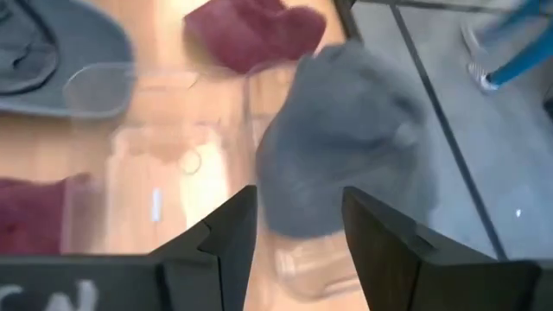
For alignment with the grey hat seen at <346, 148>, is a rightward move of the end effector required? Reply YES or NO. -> YES
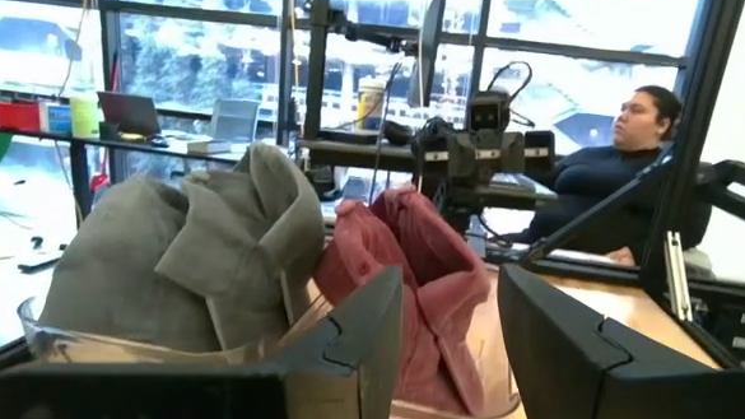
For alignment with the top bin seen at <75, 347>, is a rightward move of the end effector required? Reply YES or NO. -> NO
